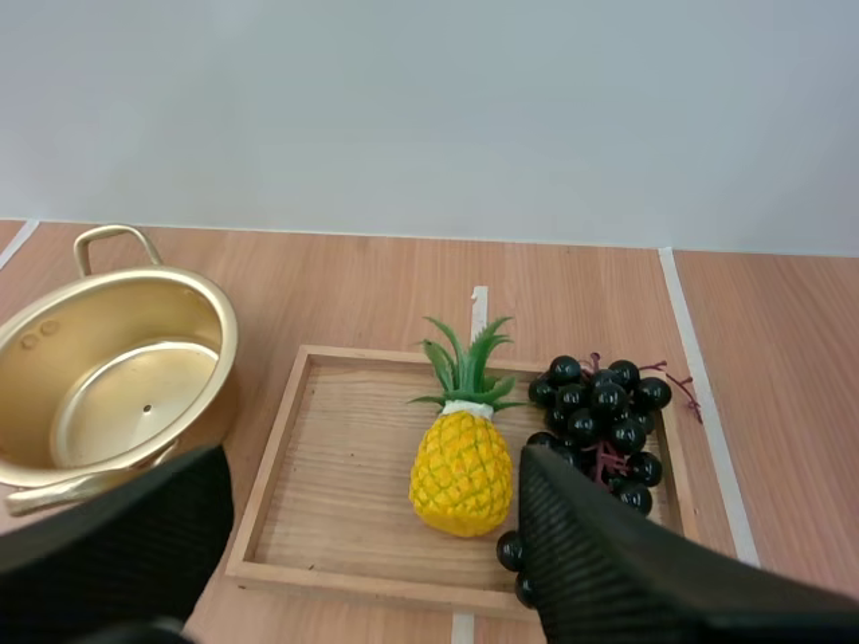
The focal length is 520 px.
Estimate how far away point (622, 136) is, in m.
0.386
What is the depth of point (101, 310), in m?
0.372
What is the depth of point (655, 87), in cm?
35.5
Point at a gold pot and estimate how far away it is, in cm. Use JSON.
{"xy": [117, 383], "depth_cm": 38.4}
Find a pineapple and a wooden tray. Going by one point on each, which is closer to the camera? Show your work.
Pineapple: at (461, 490), depth ≈ 26.7 cm
Wooden tray: at (332, 526), depth ≈ 31.3 cm
Depths: 26.7 < 31.3
Closer to the camera: pineapple
